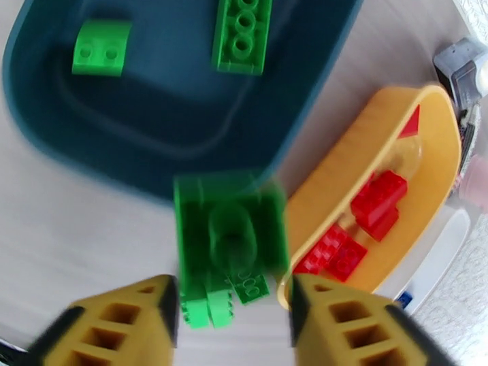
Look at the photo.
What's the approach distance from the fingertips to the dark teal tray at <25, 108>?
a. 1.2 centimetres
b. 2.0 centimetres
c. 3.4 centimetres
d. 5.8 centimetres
d.
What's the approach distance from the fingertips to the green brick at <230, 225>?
0.8 centimetres.
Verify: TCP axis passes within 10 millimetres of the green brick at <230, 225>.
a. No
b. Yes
a.
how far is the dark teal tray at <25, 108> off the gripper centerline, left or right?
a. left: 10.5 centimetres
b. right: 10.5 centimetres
a.
